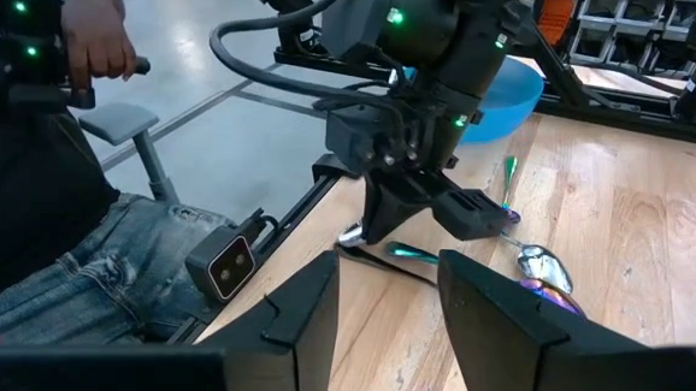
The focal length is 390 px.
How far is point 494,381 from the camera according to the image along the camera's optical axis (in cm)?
7.3

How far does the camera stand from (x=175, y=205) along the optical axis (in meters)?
0.694

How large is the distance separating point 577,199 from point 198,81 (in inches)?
107.54

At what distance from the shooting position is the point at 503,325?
69 millimetres

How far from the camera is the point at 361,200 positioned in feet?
1.386

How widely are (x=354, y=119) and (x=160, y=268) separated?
46.9 centimetres

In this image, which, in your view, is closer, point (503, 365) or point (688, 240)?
point (503, 365)

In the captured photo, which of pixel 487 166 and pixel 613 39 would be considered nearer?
pixel 487 166

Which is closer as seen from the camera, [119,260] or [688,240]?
[688,240]

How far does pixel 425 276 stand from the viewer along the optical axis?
34.3cm

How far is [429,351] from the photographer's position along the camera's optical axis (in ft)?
0.955

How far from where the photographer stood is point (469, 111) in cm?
28.0

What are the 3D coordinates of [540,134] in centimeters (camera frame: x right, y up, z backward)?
(24.8, 7.9, -49.8)

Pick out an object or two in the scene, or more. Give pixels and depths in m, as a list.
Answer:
- seated person (35, 221): 0.539 m

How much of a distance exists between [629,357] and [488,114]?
430 millimetres

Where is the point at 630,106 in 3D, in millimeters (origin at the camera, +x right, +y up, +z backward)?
(361, 114, -491)

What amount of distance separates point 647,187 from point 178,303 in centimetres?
63.8

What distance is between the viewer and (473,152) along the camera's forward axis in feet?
1.565
